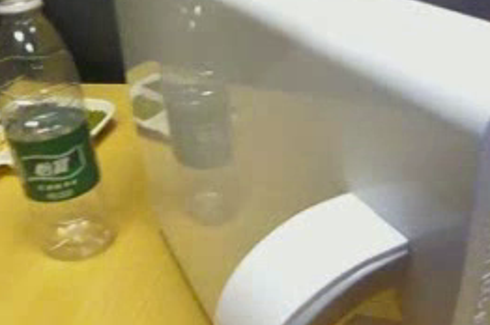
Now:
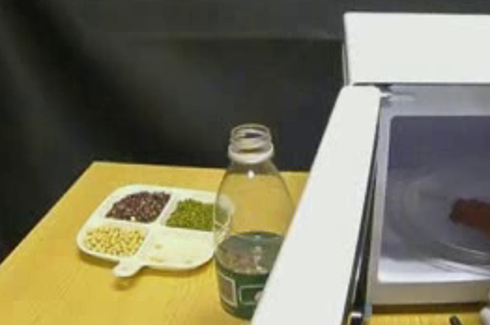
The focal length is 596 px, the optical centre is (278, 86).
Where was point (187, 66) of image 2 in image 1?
out of view
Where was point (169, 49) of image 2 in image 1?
out of view
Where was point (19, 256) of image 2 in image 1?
out of view
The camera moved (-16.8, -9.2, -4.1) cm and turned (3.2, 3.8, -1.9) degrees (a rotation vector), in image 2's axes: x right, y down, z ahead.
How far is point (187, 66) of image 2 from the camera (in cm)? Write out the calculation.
In image 1: out of view, so can't triangulate
Depth ~ 80.9 cm
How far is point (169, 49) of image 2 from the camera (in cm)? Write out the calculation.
In image 1: out of view, so can't triangulate
Depth ~ 80.4 cm
